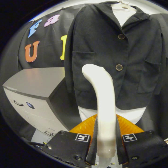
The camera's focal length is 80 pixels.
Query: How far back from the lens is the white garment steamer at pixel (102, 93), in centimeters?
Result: From the lens, the white garment steamer at pixel (102, 93) is about 11.5 cm away.
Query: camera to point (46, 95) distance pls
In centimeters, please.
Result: Point (46, 95) is at a depth of 22.1 cm.
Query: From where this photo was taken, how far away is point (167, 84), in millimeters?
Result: In this image, the depth of point (167, 84) is roughly 282 mm.
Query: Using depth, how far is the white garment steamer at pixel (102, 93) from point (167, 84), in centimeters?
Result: The Euclidean distance from the white garment steamer at pixel (102, 93) to point (167, 84) measures 57.6 cm.
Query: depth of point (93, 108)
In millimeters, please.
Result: Relative to the camera, point (93, 108) sits at a depth of 290 mm.
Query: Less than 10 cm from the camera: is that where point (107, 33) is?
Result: no
